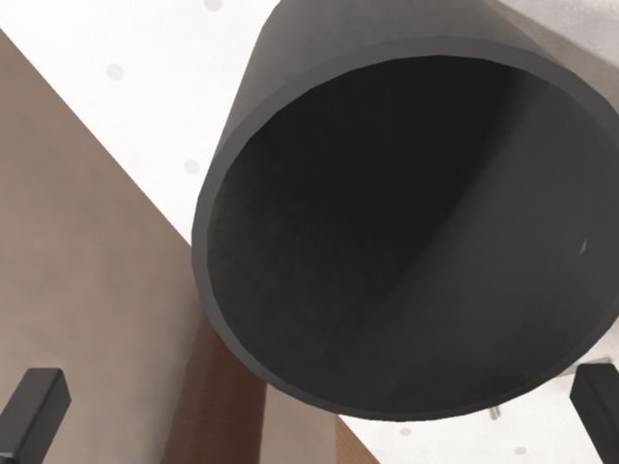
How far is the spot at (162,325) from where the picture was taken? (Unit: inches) About 26 in.
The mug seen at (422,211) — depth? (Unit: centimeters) About 21 cm.
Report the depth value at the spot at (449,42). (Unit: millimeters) About 95 mm.
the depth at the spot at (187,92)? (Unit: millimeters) About 211 mm.
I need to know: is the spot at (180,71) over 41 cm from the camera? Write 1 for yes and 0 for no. 0
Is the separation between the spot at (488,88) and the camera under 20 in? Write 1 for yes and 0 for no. 1
